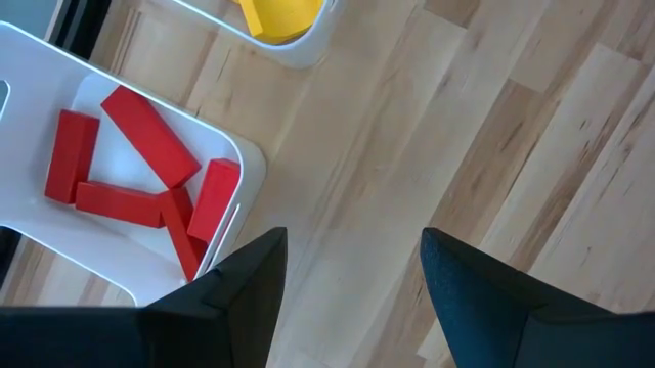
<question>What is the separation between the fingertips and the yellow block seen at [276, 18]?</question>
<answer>8.1 in</answer>
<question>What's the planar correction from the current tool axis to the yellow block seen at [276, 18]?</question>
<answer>Left: 2.0 in, up: 3.5 in</answer>
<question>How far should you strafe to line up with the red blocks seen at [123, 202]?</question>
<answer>Left: 7.1 in</answer>
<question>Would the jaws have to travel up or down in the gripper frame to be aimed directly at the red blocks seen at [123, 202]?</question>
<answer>Down</answer>
